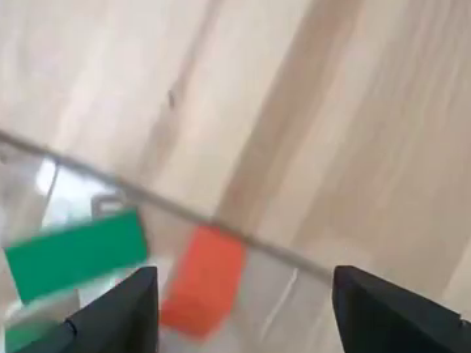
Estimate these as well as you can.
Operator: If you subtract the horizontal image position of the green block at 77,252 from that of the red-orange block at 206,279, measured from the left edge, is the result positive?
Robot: yes
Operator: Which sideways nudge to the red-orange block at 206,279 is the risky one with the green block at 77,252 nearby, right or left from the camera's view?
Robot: left
